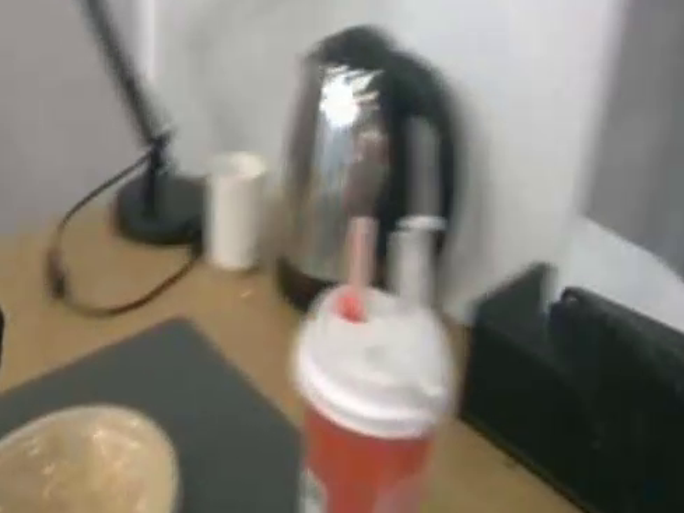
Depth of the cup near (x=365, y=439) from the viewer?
36.7 centimeters
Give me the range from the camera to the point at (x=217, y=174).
82.1 centimeters
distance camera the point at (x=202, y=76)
113.4 centimeters
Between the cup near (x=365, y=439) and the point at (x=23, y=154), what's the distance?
101.6 centimeters
